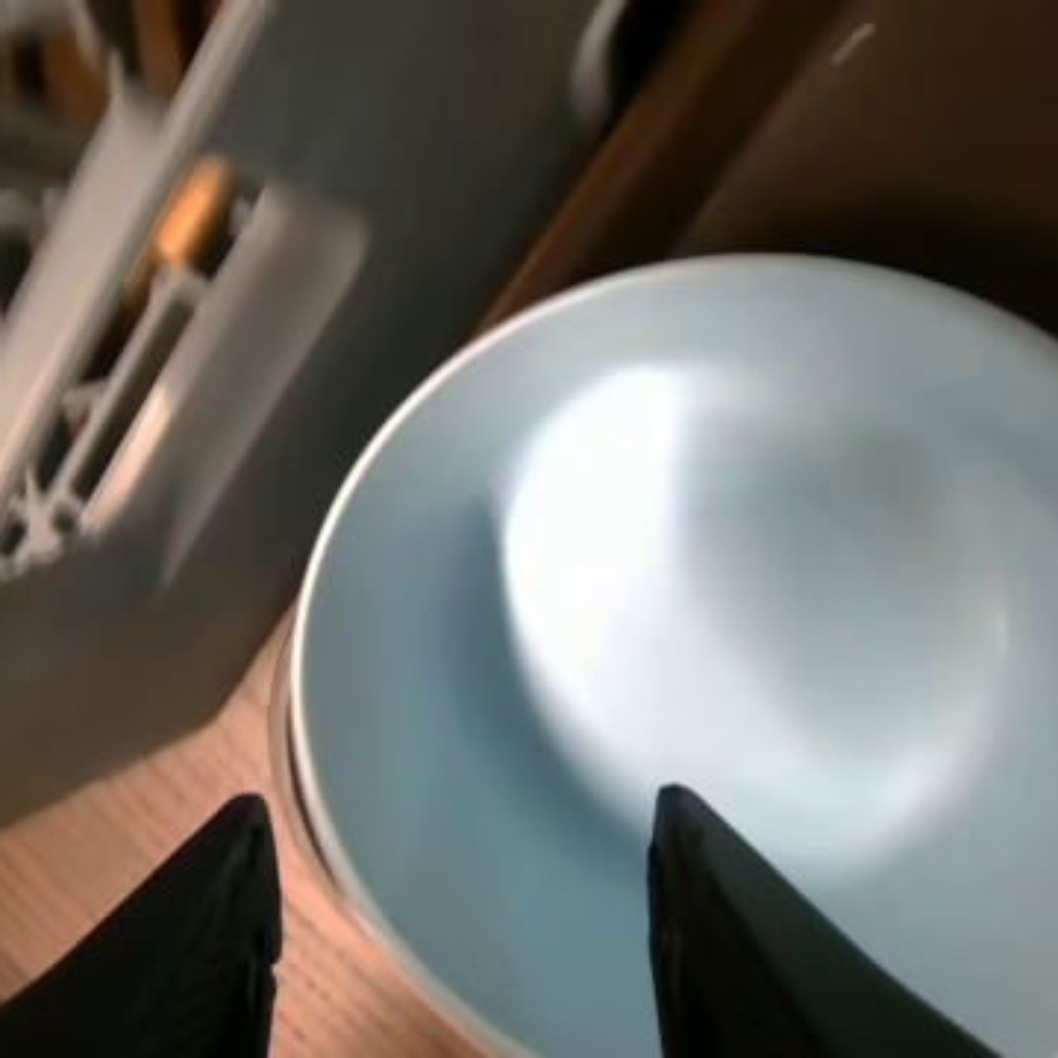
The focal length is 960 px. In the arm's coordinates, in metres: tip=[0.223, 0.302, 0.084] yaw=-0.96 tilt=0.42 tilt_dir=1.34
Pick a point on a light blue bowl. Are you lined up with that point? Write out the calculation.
Light blue bowl: at (777, 548)
Going straight down, the gripper lands at: (571, 670)
Gap right in the image ≈ 0.034 m
Gap up in the image ≈ 0.024 m
Image right, in the arm's axes = (cos(yaw), sin(yaw)) = (cos(-0.96), sin(-0.96)) = (0.574, -0.819)
Image up, in the arm's axes = (-sin(yaw), cos(yaw)) = (0.819, 0.574)
Move = gap right × image right + gap up × image up = 0.034 × (0.574, -0.819) + 0.024 × (0.819, 0.574) = (0.039, -0.014) m
New position = tip + move = (0.223, 0.302) + (0.039, -0.014) = (0.262, 0.288) m
Length of the move = √(0.039² + (-0.014)²) = 0.041 m
Lined up (within 0.02 m)? 0.041 ≥ 0.02, so no
